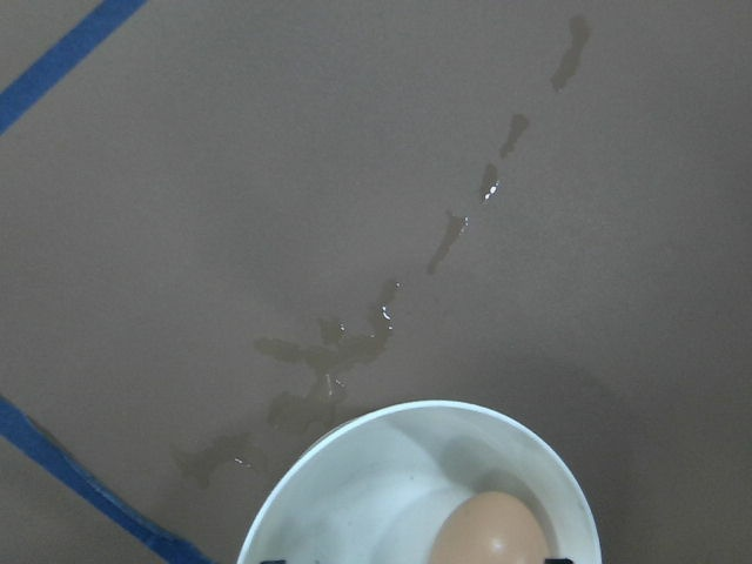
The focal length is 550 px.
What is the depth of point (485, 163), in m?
0.226
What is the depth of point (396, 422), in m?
0.203
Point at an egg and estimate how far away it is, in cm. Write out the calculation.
Position in the image: (491, 529)
Edges: (442, 527), (539, 527)
Span in pixels = 539 - 442 = 97 px
True span ≈ 3.6 cm
Depth = focal length × true span / span in pixels = 550 × 3.6 / 97 = 20.4 cm
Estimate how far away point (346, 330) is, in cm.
21.0
